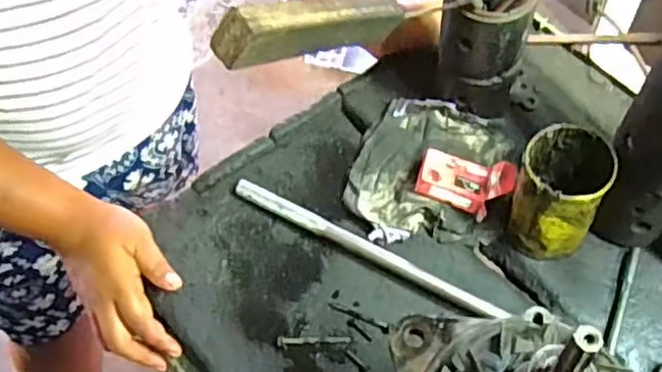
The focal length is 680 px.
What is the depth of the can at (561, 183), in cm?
60.7
